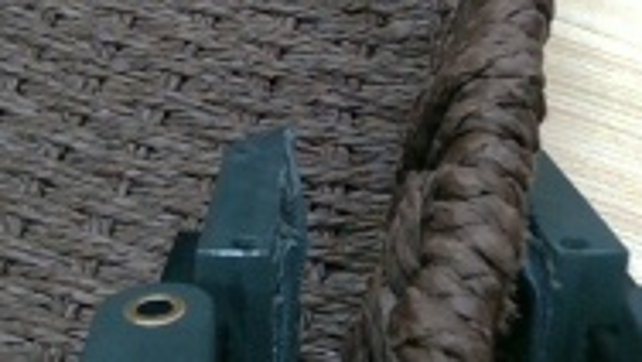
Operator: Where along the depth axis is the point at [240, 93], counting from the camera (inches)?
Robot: 8.8
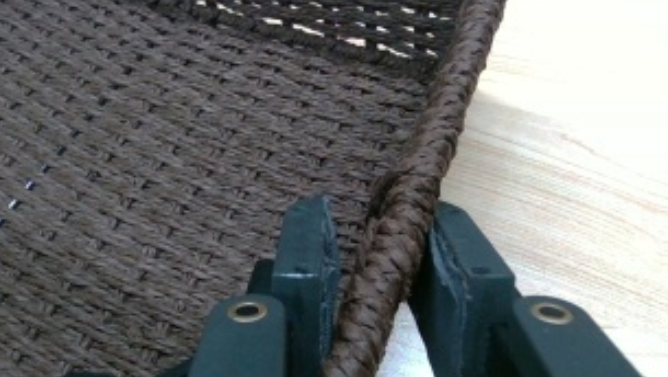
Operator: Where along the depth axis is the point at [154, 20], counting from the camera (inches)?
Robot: 10.7
